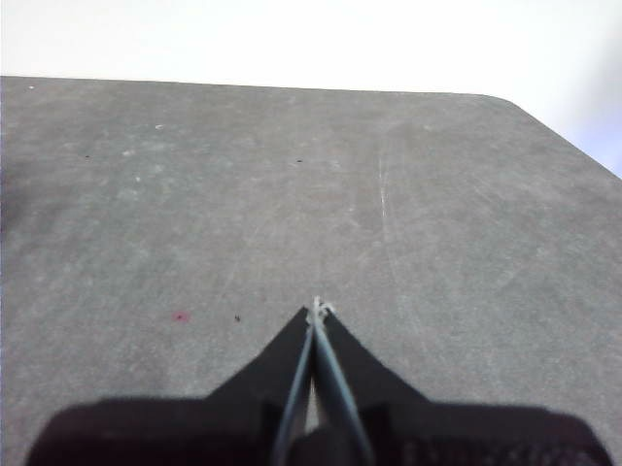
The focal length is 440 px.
Let me know the depth of pixel (x=185, y=58). In centimetres, please. Digits only.
Answer:
67.9
Measure pixel (x=288, y=211) to pixel (x=185, y=58), straight line. In centimetres, please. Digits only.
Answer:
41.0
Compute the depth of pixel (x=125, y=184) in camera coordinates. In centimetres, please. Digits only.
Answer:
42.4
Of pixel (x=142, y=32) and pixel (x=296, y=334), which is a longer way from the camera?
Answer:
pixel (x=142, y=32)
